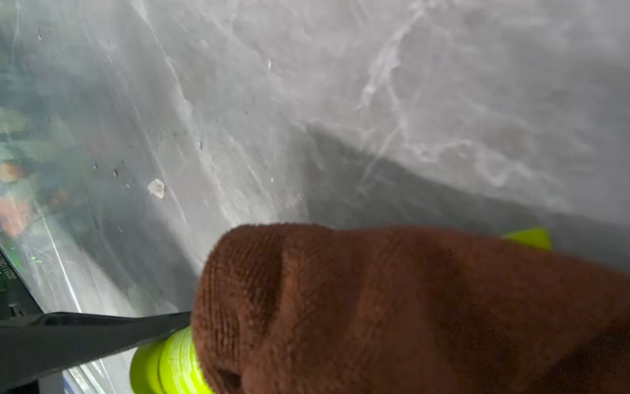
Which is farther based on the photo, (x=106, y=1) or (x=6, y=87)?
(x=6, y=87)

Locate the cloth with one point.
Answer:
[423, 353]

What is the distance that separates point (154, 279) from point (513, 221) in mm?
150

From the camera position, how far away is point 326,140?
0.088 m

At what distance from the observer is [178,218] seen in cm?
12.7

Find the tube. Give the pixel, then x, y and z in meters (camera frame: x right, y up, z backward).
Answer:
(173,372), at (-0.053, -0.062, -0.105)

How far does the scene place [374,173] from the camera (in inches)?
3.27

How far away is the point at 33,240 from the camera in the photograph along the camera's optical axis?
0.757 feet

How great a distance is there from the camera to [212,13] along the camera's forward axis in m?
0.098

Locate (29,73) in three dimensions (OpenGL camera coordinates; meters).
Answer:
(-0.175, 0.071, -0.173)

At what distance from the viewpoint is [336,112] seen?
8.5 centimetres

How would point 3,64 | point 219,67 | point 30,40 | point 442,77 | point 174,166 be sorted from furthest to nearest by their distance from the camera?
point 3,64 > point 30,40 > point 174,166 > point 219,67 > point 442,77

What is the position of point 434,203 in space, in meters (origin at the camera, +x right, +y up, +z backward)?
(0.028, -0.002, -0.077)

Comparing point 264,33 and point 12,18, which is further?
point 12,18

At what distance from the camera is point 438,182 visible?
0.076m

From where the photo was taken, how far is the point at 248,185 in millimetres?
104

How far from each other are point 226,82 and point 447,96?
6.6 cm

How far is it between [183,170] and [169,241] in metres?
0.036

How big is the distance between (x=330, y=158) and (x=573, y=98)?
50mm
